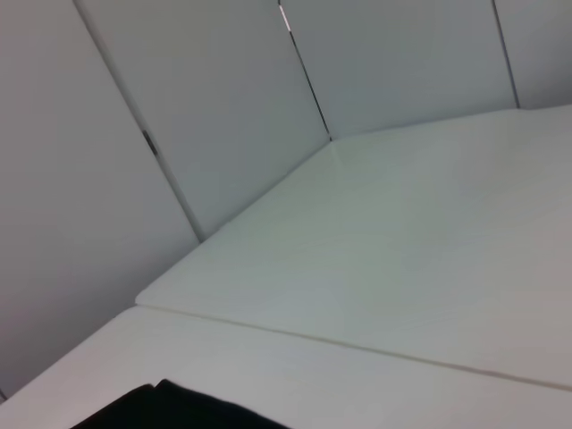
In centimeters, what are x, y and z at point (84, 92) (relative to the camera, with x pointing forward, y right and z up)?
(83.2, -31.5, 18.9)

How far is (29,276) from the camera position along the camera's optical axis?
0.84m

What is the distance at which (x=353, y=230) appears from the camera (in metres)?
0.75

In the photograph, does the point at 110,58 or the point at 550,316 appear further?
the point at 110,58

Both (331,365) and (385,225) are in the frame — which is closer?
(331,365)

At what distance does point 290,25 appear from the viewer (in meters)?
1.08

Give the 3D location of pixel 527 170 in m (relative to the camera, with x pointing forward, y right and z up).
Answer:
(0.706, 0.306, 0.060)

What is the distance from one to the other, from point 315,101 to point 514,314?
76.2 cm

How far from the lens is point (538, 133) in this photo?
31.32 inches

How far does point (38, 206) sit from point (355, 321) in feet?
1.76

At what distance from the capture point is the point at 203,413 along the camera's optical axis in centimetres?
51.6

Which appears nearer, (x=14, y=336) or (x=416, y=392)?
(x=416, y=392)

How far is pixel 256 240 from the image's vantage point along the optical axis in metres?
0.86

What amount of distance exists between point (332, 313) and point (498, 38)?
1.834 feet

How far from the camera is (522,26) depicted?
0.84 meters

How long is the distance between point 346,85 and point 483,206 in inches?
19.86

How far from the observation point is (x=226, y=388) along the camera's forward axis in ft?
1.79

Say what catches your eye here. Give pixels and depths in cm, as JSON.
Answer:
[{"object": "black shirt", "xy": [171, 412], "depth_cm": 53.8}]
